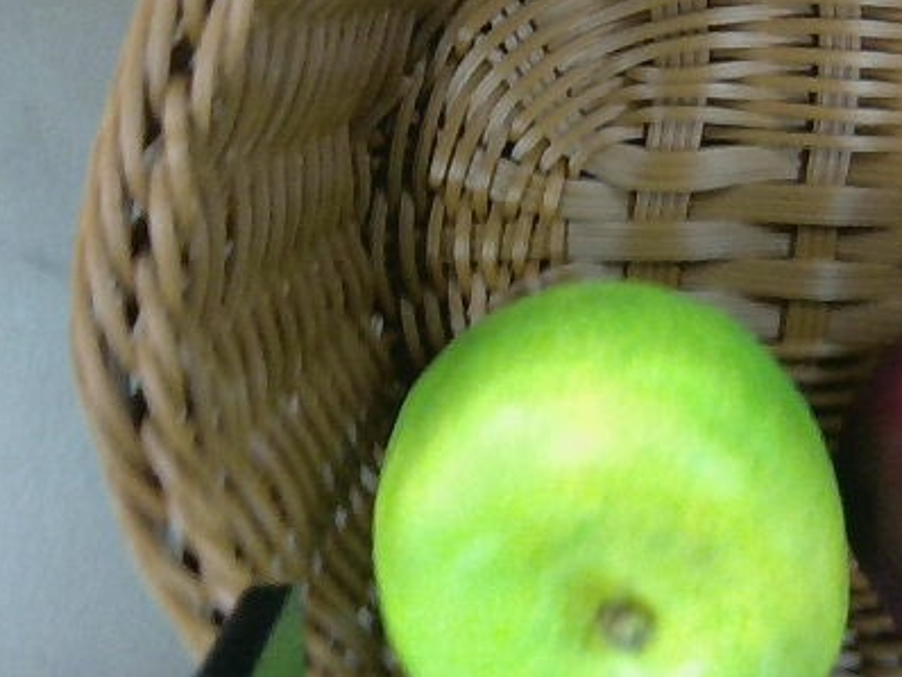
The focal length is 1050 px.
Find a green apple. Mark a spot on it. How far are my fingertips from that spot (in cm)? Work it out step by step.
Where the fingertips would meet: at (614, 603), depth ≈ 16.0 cm
Green apple: at (610, 551), depth ≈ 16.0 cm
Forward = object depth − fingertip depth = 16.0 − 16.0 = 0.0 cm
Right of the fingertips ≈ -0.1 cm
Down from the fingertips ≈ -0.8 cm
Total distance = √(forward² + right² + down²) = √(0.0² + (-0.1)² + (-0.8)²) = 0.8 cm
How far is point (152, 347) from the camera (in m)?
0.152
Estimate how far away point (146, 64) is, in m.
0.142
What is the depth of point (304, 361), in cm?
19.3
